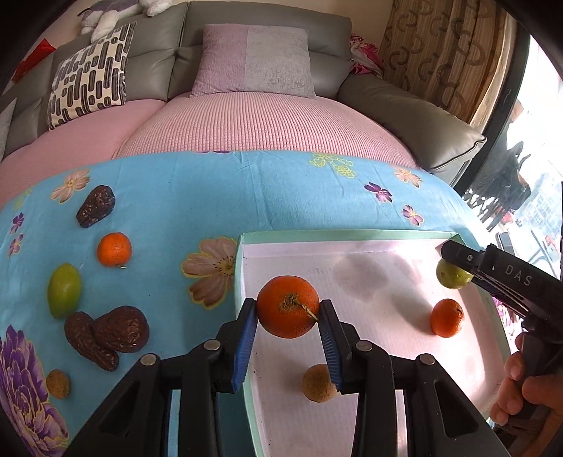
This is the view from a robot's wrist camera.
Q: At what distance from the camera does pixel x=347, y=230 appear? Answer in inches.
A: ~7.6 inches
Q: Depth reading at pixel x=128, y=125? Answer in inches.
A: ~15.7 inches
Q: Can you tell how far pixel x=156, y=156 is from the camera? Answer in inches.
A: ~10.4 inches
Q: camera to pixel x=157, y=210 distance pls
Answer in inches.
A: ~8.1 inches
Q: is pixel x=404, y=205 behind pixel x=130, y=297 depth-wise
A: yes
